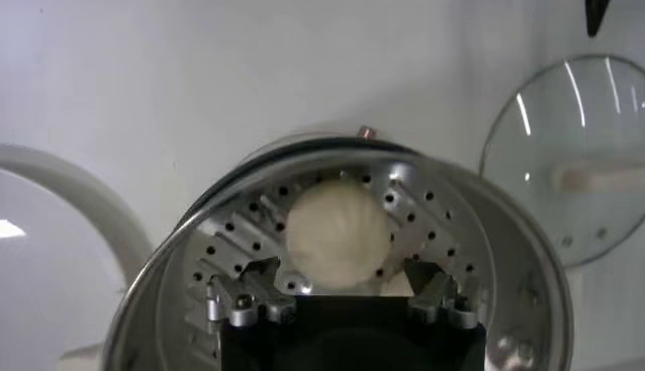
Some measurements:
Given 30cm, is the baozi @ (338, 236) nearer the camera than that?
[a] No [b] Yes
[b] Yes
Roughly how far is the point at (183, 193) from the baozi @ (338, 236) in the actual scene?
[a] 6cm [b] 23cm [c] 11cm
[b] 23cm
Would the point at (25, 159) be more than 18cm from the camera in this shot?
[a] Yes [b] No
[a] Yes
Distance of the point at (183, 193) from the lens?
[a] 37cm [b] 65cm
[a] 37cm
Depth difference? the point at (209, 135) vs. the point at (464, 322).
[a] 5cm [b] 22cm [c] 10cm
[b] 22cm
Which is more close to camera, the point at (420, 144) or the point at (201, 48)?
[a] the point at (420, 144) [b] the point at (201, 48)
[b] the point at (201, 48)
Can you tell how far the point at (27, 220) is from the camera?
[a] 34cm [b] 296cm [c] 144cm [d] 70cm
[a] 34cm
